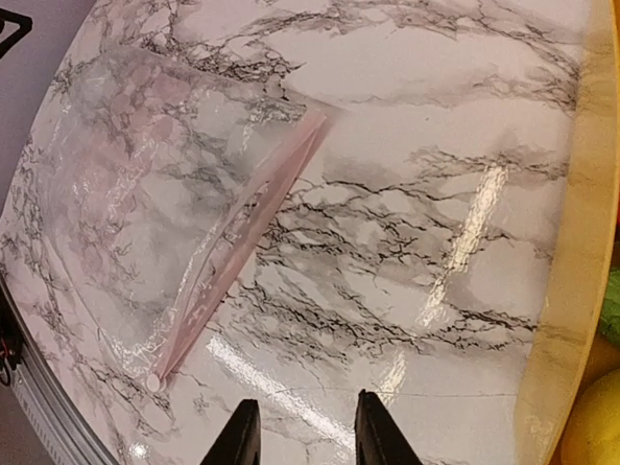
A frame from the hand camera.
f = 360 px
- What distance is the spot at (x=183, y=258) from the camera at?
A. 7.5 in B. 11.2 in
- B. 11.2 in
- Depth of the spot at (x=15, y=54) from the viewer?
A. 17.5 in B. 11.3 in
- A. 17.5 in
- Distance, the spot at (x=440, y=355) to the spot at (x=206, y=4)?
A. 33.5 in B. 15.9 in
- B. 15.9 in
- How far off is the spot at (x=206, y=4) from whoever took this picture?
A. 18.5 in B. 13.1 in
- B. 13.1 in
